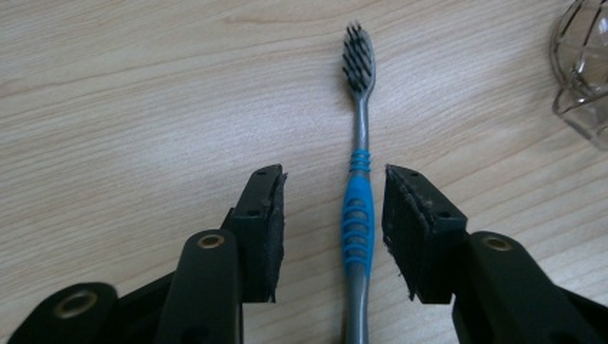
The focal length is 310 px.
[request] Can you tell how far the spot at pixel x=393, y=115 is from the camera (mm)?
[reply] 141 mm
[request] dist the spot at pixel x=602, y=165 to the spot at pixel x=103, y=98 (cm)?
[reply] 22.6 cm
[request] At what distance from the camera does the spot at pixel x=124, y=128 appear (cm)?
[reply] 13.8 cm
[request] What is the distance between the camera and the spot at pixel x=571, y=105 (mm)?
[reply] 132 mm
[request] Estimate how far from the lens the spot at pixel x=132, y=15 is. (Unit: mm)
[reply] 150 mm
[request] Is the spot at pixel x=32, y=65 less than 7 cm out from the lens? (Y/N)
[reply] N
